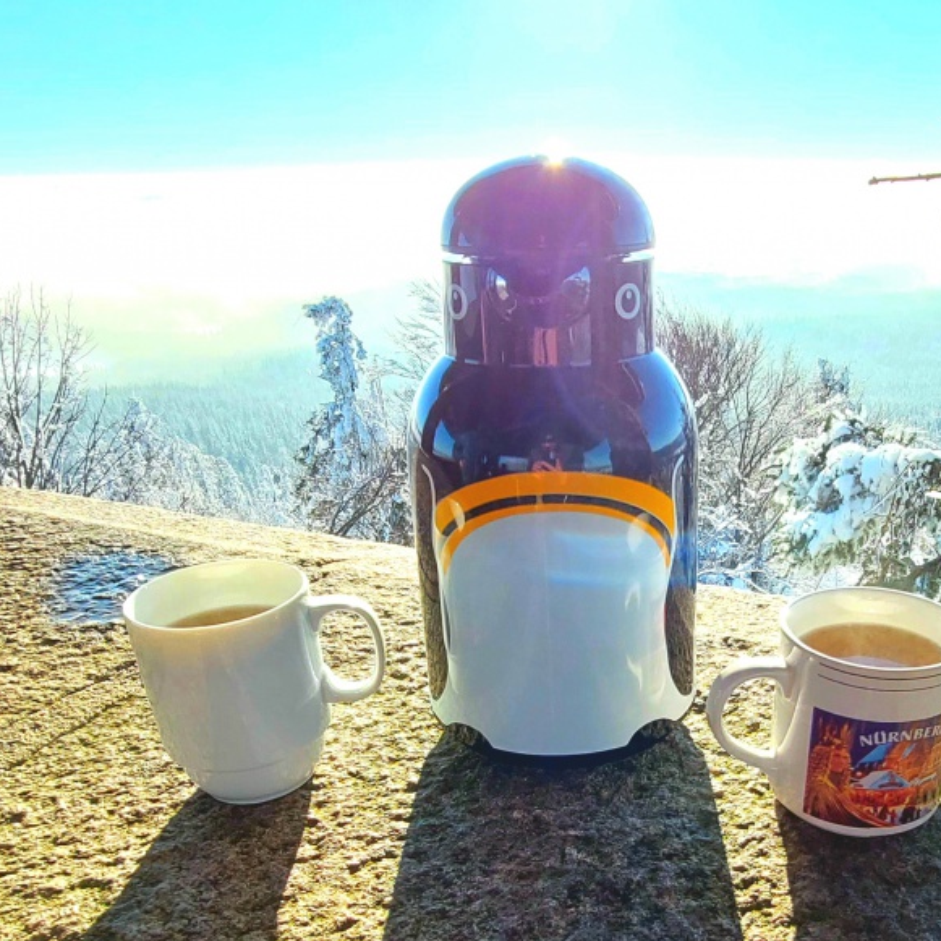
**Question:** Planning a pinch grasp on the penguin-shaped thermos flask at x=554, y=470: how wide is it?
A. 22 centimetres B. 12 centimetres
**Answer:** B.

**Question:** How long is the thermos flask lid at x=546, y=216 at its longest point?
A. 17 centimetres B. 4 centimetres C. 9 centimetres D. 33 centimetres
**Answer:** C.

**Question:** How far back from the lens is the penguin-shaped thermos flask at x=554, y=470?
A. 87 centimetres B. 26 centimetres C. 48 centimetres
**Answer:** C.

**Question:** If I drew a straight line from the penguin-shaped thermos flask at x=554, y=470 to the thermos flask lid at x=546, y=216, how long would it be?
A. 11 centimetres B. 17 centimetres
**Answer:** A.

